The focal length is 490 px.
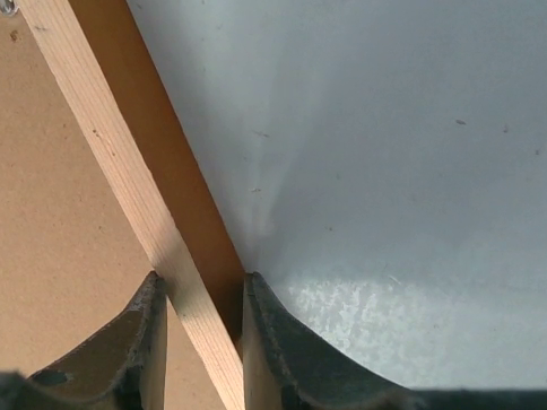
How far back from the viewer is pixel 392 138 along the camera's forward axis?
11.7cm

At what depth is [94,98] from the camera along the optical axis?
11.5 cm

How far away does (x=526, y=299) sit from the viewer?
0.411 ft

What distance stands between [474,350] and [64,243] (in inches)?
5.28

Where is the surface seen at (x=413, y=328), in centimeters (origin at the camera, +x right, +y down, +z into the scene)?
(3.8, 3.5, 14.0)

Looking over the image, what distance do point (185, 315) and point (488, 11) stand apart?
10.4 cm

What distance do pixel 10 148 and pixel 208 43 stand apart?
0.266 feet

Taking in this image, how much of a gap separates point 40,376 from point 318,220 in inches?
3.29

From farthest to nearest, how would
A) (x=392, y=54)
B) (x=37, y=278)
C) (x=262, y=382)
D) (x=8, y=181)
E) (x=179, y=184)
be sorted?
(x=37, y=278) → (x=8, y=181) → (x=179, y=184) → (x=392, y=54) → (x=262, y=382)

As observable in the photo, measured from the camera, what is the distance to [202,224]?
0.444ft

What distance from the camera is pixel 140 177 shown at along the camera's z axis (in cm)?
12.1

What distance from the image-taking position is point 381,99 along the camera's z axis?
114 millimetres

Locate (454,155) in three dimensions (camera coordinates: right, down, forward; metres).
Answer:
(0.040, -0.011, 0.115)

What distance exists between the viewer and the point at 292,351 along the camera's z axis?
0.279ft

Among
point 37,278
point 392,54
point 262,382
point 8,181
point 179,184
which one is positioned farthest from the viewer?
point 37,278

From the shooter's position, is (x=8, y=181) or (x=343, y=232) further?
(x=8, y=181)

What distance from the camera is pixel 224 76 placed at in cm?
12.4

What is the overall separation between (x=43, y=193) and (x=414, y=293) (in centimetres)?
12.1

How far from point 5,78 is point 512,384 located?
0.556 ft

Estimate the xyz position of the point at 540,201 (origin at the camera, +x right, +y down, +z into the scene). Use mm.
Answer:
(57, -1, 113)

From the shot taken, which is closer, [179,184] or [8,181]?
[179,184]

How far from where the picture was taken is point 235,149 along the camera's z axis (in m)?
0.132

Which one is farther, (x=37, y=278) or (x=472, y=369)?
(x=37, y=278)
